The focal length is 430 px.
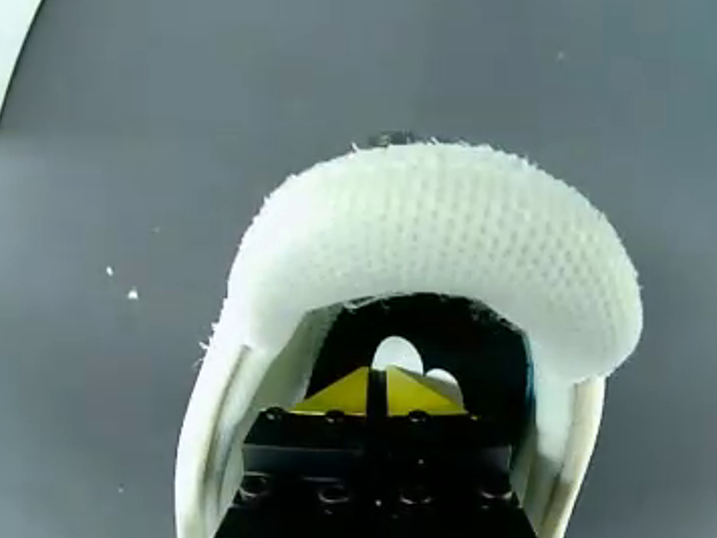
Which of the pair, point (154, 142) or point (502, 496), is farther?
point (154, 142)

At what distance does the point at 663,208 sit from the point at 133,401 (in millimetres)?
228

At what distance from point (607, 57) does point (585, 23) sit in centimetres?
1.8

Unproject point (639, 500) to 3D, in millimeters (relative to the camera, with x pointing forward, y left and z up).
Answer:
(140, -122, -110)

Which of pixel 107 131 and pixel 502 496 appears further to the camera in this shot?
pixel 107 131

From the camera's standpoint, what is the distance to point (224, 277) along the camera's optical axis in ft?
0.487

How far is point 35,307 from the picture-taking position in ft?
0.505

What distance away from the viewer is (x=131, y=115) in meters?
0.151

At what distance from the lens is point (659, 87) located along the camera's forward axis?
0.454 ft

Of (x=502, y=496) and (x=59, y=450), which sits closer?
(x=502, y=496)

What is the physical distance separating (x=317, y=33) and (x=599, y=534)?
246 mm

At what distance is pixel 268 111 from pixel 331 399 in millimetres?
107

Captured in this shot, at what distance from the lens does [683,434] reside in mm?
139

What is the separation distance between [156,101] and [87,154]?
3.9cm

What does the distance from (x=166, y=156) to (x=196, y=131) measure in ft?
0.051

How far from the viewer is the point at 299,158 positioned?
0.147 meters

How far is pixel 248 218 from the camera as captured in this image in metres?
0.148

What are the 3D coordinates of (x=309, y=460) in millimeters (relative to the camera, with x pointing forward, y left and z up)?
(71, 9, -35)

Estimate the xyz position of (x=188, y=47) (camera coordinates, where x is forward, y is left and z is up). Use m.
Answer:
(0.150, 0.072, 0.089)

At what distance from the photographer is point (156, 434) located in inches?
5.93

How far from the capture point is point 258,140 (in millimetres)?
148
